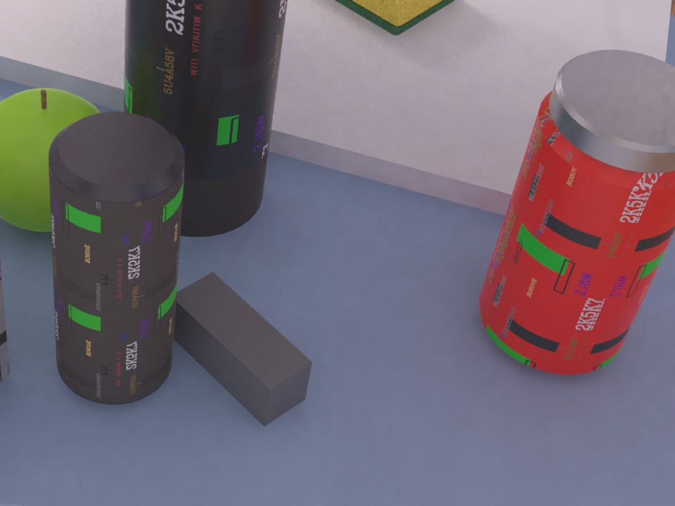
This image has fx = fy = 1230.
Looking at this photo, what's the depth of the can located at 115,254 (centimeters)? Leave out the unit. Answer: 49
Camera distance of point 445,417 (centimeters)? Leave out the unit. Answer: 58
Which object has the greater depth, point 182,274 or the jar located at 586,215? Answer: point 182,274
